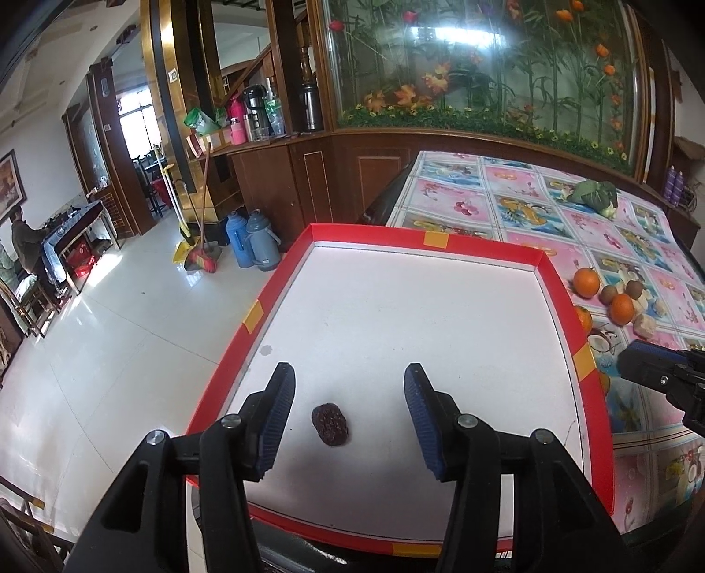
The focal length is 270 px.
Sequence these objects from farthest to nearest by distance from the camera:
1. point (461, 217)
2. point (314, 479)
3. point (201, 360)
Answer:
point (201, 360) > point (461, 217) > point (314, 479)

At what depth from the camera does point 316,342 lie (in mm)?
201

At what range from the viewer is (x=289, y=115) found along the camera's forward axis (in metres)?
1.24

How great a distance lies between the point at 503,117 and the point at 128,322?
260.9 centimetres

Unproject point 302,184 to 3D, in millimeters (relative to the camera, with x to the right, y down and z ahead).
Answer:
(-259, -632, 1403)

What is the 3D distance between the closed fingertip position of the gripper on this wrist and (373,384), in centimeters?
5.1

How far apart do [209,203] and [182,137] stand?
0.57 metres

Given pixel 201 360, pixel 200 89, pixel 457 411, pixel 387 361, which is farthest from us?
pixel 200 89

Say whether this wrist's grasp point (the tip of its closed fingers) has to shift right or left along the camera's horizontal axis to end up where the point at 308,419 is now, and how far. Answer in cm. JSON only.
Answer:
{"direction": "left", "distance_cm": 2.6}

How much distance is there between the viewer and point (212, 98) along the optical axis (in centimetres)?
140.2

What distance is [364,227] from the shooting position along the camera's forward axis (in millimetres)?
282

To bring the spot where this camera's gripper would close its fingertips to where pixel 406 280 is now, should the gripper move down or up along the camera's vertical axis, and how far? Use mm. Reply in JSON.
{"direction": "up", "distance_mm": 52}

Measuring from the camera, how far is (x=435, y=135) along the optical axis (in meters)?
1.10

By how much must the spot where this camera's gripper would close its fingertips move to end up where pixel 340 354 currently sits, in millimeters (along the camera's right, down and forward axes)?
(-6, 5, 62)

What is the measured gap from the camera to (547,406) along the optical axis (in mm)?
146

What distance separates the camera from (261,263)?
5.247 ft

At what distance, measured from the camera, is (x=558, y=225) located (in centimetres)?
33.3

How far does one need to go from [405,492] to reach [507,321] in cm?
16.0

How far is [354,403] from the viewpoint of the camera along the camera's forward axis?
0.538 feet

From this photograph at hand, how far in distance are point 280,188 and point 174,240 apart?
158.5 centimetres

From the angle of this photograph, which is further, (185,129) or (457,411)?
(185,129)

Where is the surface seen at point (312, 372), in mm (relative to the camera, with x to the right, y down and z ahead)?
(-25, 51, 182)

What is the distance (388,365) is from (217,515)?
0.15m

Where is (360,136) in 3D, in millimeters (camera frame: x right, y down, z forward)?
(55, -833, 1228)

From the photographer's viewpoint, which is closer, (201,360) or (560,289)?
(560,289)

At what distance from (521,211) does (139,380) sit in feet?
5.55
